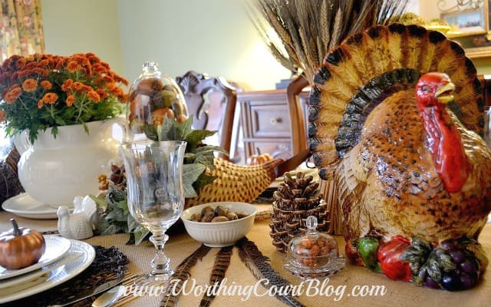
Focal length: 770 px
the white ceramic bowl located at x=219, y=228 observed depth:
45.8 in.
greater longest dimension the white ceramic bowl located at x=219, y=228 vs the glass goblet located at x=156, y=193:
The glass goblet.
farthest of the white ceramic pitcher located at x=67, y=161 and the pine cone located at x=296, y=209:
The white ceramic pitcher.
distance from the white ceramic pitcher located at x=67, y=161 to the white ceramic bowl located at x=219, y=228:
15.8 in.
